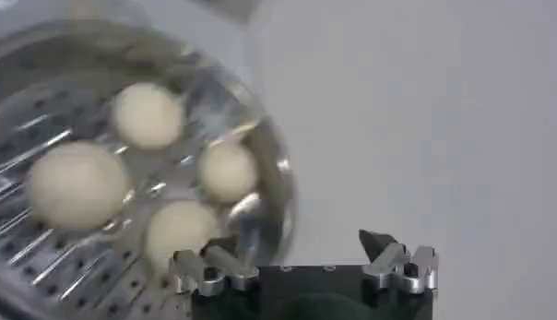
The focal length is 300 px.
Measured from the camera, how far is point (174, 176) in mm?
345

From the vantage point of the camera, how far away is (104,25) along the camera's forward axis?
0.289 metres

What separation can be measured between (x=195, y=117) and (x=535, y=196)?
1.343 ft

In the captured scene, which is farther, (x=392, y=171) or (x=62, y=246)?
(x=392, y=171)

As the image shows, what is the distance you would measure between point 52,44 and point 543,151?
49.4cm

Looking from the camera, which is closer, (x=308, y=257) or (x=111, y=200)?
(x=111, y=200)

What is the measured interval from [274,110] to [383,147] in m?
0.306

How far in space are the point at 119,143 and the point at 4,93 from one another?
9.8 centimetres

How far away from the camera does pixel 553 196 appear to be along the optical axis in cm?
30.3

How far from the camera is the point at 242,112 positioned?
38.7 centimetres

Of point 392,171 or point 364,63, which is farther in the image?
point 364,63

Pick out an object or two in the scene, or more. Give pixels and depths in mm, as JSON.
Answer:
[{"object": "baozi", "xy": [77, 184], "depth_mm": 239}, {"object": "steamer", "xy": [266, 159], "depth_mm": 375}]

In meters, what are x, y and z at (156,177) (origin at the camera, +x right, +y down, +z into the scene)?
(-0.134, 0.019, 0.332)

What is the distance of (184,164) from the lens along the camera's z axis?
360 millimetres

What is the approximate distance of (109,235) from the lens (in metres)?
0.279

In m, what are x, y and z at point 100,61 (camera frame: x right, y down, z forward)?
(-0.186, -0.103, 0.318)

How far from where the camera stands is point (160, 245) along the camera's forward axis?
0.281 metres

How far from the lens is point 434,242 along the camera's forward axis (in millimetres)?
391
